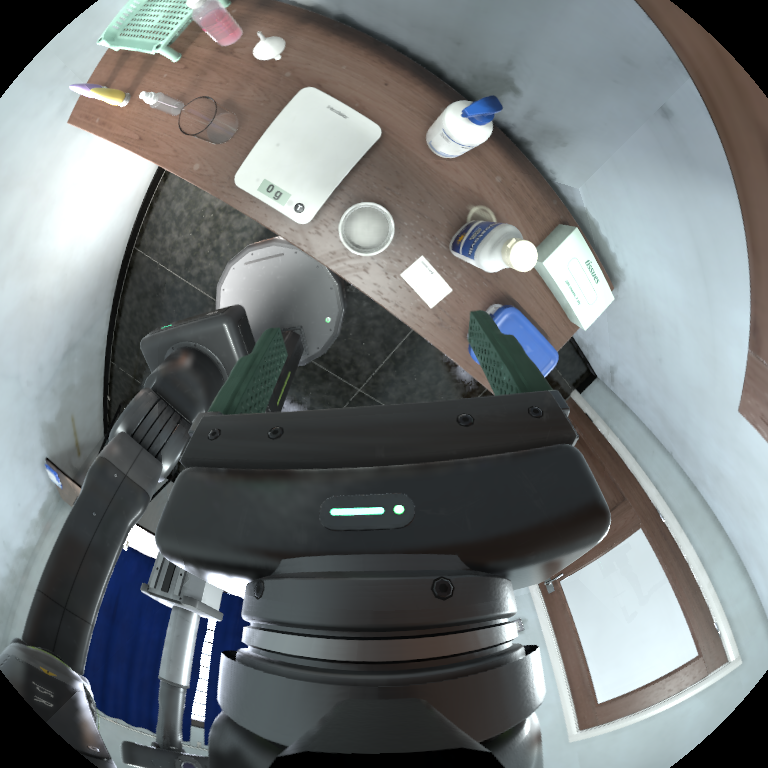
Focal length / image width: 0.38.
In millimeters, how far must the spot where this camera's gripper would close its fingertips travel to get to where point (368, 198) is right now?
388

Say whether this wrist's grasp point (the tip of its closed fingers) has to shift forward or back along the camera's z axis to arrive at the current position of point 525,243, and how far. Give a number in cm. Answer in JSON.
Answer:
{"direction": "forward", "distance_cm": 11.8}

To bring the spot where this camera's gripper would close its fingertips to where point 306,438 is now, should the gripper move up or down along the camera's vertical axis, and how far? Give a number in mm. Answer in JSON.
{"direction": "down", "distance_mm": 43}

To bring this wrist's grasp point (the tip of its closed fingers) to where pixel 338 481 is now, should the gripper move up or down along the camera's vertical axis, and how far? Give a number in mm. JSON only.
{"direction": "down", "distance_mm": 51}

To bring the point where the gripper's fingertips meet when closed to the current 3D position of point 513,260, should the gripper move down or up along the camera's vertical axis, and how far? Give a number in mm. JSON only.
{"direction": "up", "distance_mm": 114}

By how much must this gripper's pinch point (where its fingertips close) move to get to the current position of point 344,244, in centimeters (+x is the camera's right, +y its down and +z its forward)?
(-5.8, -19.4, 26.2)

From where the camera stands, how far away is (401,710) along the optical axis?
1.5 cm

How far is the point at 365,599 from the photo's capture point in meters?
0.034

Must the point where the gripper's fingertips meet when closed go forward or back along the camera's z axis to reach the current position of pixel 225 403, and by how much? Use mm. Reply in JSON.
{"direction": "back", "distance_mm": 57}

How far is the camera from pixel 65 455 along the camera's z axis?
1032 millimetres

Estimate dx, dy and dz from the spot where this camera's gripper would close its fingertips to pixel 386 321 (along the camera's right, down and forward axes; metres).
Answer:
(0.017, -0.276, 1.225)

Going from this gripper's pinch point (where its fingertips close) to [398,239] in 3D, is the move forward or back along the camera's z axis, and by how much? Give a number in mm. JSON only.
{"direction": "forward", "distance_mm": 304}

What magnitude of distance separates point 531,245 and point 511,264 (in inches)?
1.40

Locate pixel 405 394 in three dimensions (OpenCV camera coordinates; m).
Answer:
(0.122, 0.059, 1.630)

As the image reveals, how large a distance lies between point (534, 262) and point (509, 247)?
0.122 feet

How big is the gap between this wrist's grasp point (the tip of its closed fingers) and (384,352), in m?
1.323

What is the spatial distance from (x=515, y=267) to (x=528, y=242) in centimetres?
3.5

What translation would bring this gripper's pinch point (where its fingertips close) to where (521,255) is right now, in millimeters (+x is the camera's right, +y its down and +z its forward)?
(165, -120, 126)

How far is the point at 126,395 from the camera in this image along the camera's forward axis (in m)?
1.491

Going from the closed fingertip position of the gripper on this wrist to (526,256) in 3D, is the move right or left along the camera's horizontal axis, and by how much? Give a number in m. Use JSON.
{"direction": "right", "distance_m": 0.172}
